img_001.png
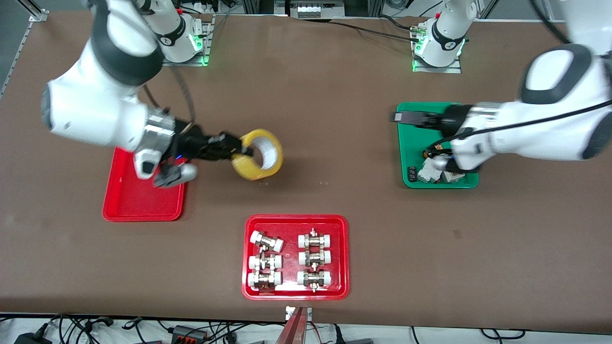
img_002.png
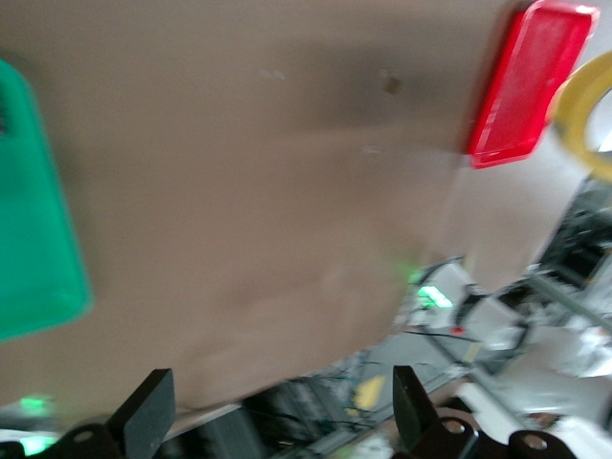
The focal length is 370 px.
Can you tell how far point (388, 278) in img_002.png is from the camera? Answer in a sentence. Point (388, 278) in img_002.png has a depth from the camera of 94.9 cm.
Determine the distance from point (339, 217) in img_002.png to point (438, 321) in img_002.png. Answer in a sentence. Going straight from point (339, 217) in img_002.png to point (438, 321) in img_002.png covers 52.5 cm.
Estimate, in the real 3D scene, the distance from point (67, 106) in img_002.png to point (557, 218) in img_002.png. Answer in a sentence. The 3D distance between point (67, 106) in img_002.png and point (557, 218) in img_002.png comes to 156.8 cm.
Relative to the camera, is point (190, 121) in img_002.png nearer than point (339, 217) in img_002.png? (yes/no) Yes
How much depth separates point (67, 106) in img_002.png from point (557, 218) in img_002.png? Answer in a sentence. The depth of point (557, 218) in img_002.png exceeds that of point (67, 106) in img_002.png by 100.3 cm.
